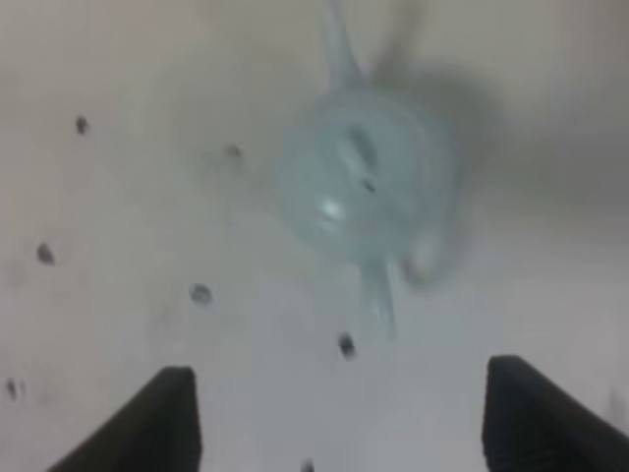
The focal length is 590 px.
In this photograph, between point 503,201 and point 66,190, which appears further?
point 66,190

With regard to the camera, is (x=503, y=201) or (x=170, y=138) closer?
(x=503, y=201)

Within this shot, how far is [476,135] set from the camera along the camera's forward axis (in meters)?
0.27

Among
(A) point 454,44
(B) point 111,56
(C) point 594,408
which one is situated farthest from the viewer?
(B) point 111,56

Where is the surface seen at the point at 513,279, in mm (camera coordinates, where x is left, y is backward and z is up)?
(-89, -263, -18)

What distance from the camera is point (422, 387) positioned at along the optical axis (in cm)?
26.5

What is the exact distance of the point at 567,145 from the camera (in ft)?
0.87

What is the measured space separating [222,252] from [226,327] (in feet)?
0.12

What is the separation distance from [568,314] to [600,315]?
1.3 cm

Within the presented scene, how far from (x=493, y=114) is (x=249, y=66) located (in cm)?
12.2

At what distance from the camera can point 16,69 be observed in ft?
1.06

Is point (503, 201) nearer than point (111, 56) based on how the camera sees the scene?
Yes

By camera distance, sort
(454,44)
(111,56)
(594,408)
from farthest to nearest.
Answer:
(111,56)
(454,44)
(594,408)

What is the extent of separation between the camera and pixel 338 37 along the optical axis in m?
0.29

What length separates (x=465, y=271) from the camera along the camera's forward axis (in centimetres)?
26.7

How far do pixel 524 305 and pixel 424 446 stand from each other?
0.249 ft

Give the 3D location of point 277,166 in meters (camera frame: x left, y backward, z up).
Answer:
(0.017, -0.289, 0.036)

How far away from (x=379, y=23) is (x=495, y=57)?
58 millimetres

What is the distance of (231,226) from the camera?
0.29 meters

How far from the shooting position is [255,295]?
11.12 inches

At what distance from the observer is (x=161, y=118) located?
11.99 inches

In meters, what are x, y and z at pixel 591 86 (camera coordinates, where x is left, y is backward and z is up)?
(-0.124, -0.267, 0.069)

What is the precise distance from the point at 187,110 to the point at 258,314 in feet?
0.36
